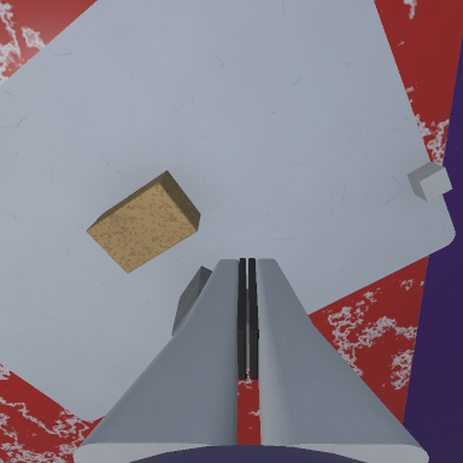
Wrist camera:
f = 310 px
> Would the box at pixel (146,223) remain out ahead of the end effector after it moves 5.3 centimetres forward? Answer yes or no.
yes
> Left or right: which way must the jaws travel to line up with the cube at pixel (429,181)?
right
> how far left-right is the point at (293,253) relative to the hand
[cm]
4.4 centimetres right
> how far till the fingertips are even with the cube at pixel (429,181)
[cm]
14.5 centimetres
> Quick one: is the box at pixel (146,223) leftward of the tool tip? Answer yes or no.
yes
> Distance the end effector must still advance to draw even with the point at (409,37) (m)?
0.166 metres
